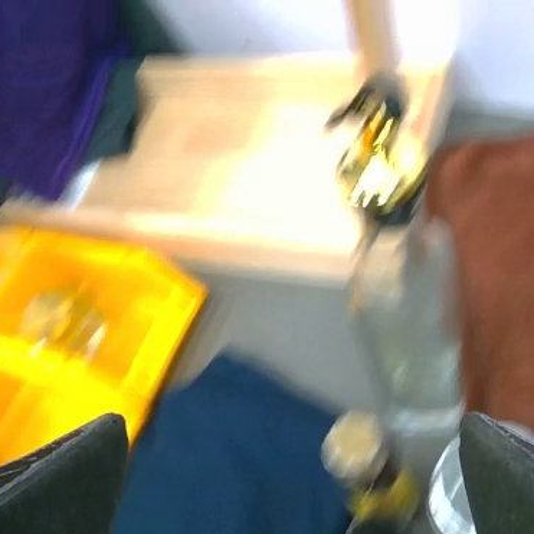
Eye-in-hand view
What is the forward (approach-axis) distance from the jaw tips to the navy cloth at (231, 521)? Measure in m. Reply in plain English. Along the tool axis, the navy cloth at (231, 521) sits beyond the tool tip by 0.085 meters.
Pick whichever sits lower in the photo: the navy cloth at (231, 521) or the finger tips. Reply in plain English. In the photo, the navy cloth at (231, 521) appears lower than the finger tips.
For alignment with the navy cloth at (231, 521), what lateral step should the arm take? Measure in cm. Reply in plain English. Laterally, the navy cloth at (231, 521) lies away from the gripper tips by 5.0 centimeters to the left.
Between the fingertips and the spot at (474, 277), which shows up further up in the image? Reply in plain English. The spot at (474, 277) is further up in the image.
